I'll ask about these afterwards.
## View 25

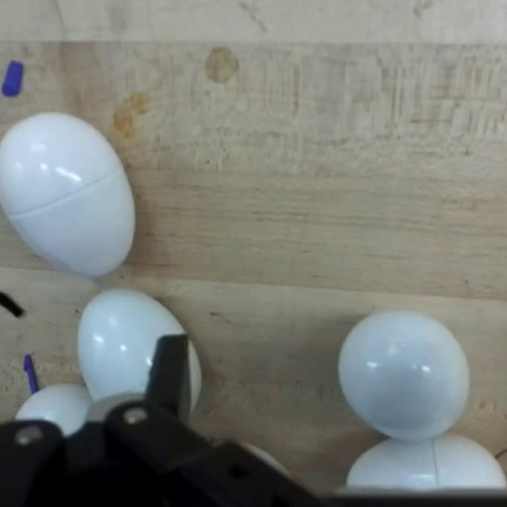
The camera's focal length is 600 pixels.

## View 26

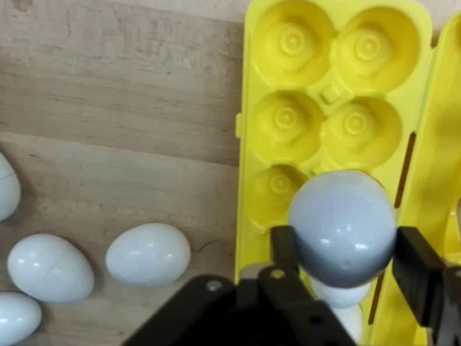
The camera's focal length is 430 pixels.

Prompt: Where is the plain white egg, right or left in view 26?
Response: left

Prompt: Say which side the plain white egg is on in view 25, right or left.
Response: right

